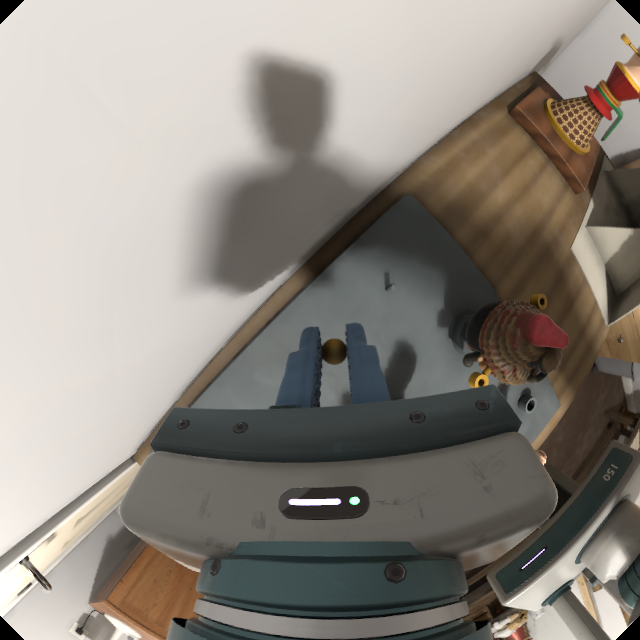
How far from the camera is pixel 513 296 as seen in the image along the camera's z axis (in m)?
0.30

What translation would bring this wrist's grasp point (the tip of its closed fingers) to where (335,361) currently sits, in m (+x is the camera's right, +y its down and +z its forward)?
(0.000, 0.012, -0.013)

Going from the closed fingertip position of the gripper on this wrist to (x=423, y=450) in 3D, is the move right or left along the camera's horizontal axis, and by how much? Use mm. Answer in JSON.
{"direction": "right", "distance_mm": 17}

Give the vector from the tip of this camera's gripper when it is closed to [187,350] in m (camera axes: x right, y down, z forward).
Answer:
(-0.125, 0.015, 0.046)

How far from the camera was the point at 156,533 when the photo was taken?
38 millimetres

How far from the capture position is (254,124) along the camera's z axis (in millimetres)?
69

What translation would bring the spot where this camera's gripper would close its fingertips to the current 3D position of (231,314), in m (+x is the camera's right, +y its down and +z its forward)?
(-0.093, -0.017, 0.079)

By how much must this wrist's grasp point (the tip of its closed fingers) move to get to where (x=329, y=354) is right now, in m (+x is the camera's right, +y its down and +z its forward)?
(-0.003, 0.008, -0.014)

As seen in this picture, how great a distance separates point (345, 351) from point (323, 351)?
0.01 meters

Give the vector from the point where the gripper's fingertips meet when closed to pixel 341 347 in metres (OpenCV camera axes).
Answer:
(0.004, 0.004, -0.013)

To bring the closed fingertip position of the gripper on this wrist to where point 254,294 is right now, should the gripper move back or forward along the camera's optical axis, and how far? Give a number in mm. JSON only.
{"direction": "forward", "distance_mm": 91}

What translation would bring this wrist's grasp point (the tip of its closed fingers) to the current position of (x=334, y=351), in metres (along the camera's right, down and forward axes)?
(0.000, 0.006, -0.015)

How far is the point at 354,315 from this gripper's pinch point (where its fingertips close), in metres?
0.13

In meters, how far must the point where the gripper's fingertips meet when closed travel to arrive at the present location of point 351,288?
0.14

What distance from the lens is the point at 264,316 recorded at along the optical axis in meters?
0.31

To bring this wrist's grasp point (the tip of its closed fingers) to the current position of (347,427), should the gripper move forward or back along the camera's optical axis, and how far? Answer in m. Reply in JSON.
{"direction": "back", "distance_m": 0.097}

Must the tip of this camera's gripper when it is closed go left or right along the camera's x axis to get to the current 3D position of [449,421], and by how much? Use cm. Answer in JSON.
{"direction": "right", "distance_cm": 2.7}

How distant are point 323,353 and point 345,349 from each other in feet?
0.04

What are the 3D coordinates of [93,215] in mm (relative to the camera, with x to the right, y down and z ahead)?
(-60, -28, 47)

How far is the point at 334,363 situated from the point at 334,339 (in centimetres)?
1.4
